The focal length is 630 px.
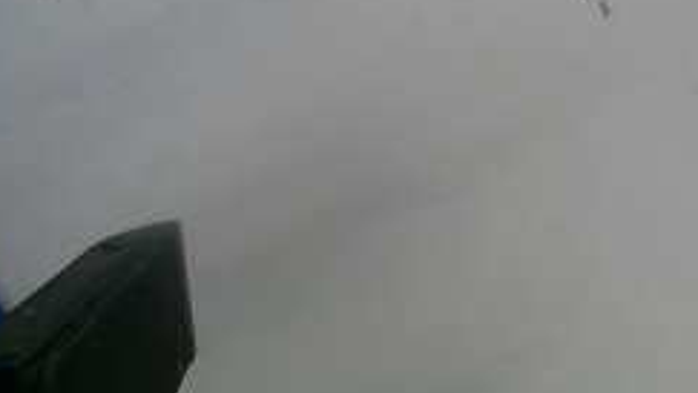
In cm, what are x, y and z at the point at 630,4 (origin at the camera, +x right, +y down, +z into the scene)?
(8.3, -5.6, 17.8)

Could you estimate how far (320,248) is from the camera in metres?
0.176

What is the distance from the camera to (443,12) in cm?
17.3

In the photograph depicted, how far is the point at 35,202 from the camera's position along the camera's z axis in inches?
6.60

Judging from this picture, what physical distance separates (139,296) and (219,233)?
0.090 metres

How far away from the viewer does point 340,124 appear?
173mm

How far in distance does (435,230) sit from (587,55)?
68 millimetres

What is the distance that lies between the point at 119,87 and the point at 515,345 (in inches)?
5.26

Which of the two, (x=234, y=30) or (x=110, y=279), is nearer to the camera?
(x=110, y=279)

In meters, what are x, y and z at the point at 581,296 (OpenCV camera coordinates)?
(0.071, 0.031, 0.186)

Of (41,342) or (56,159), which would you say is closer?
(41,342)

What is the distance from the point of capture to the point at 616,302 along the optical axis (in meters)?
0.187

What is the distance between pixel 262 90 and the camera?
0.559 ft

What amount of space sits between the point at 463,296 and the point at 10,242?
124 millimetres

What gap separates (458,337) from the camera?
7.22 inches

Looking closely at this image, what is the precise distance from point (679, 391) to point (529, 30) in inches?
4.93

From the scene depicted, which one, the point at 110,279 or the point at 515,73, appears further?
the point at 515,73

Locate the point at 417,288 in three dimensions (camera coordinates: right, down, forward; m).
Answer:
(0.020, 0.027, 0.180)

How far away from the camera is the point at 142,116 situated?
0.551 feet

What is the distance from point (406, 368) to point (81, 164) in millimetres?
106

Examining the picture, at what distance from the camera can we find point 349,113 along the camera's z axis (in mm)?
173
